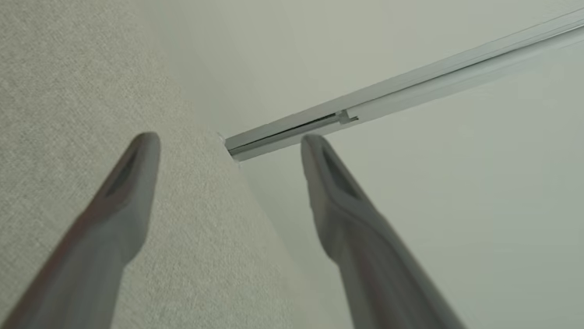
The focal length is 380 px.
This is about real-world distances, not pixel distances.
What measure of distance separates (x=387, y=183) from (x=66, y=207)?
2.372ft

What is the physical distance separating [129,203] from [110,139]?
178mm

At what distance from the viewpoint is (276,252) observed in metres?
0.488

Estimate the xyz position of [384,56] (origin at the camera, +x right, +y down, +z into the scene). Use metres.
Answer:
(0.163, -0.192, 0.682)

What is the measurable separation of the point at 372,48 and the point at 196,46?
31.5 centimetres

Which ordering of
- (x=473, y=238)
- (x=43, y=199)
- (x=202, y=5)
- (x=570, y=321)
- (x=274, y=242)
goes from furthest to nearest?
1. (x=570, y=321)
2. (x=473, y=238)
3. (x=202, y=5)
4. (x=274, y=242)
5. (x=43, y=199)

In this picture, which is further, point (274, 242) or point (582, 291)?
point (582, 291)

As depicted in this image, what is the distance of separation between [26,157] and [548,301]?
46.45 inches

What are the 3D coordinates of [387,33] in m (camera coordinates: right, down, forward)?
(0.164, -0.225, 0.659)

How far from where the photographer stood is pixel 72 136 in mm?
203

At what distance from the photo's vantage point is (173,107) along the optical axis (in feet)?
1.105

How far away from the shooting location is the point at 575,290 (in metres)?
1.001

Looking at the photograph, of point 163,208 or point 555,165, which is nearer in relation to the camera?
point 163,208

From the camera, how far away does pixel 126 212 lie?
0.077m

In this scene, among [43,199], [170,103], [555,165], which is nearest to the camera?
[43,199]

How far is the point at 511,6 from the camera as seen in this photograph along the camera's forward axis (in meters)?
0.638

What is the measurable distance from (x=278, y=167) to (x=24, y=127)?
0.655m

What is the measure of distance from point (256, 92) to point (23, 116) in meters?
0.560

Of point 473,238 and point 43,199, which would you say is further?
point 473,238

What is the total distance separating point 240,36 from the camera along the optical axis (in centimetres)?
65.2

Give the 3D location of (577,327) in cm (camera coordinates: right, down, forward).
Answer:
(72.2, 41.0, 107.7)

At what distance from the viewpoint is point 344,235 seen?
8.0 centimetres

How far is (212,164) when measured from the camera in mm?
379
